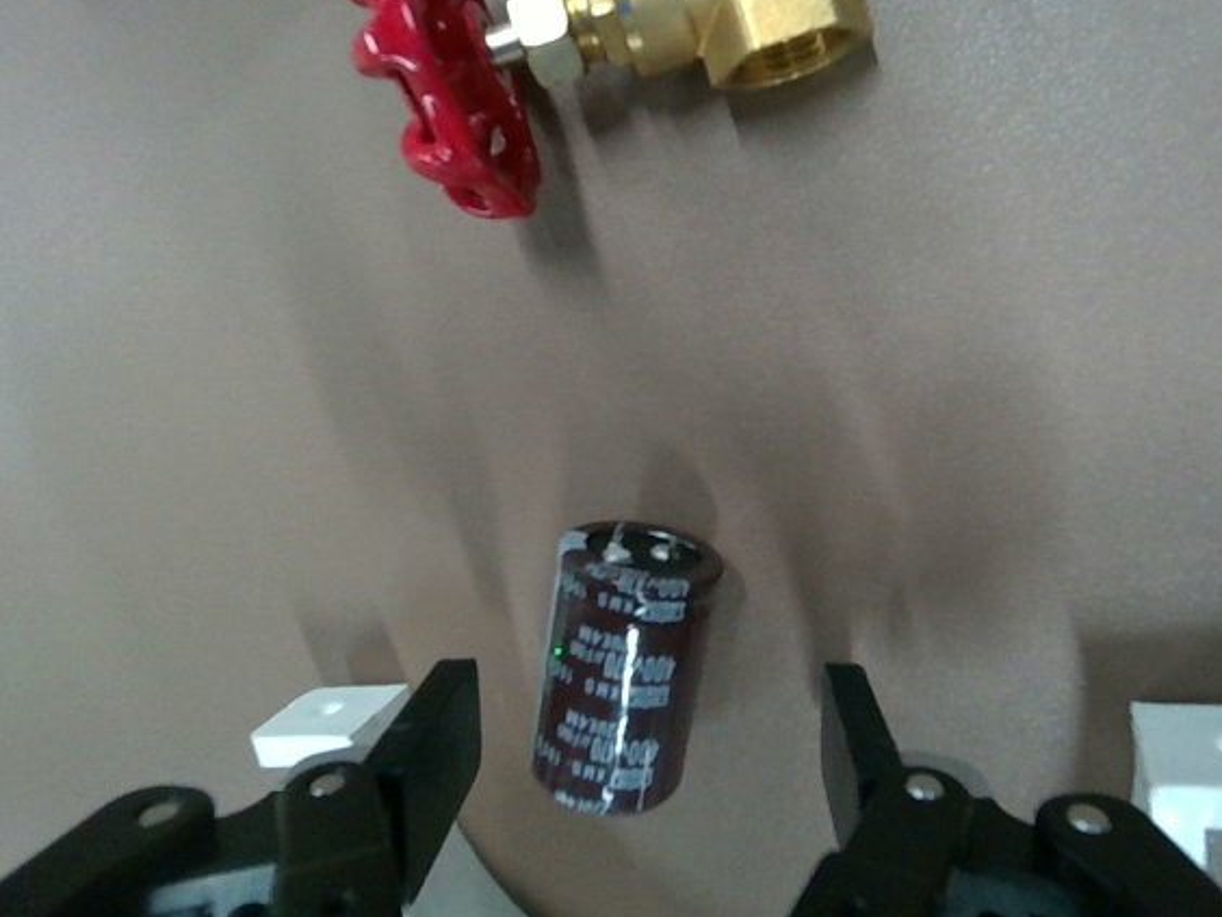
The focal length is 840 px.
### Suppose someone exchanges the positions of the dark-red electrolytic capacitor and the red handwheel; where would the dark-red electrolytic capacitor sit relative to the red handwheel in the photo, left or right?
left

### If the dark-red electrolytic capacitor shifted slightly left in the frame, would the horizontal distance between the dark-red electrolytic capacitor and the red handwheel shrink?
yes

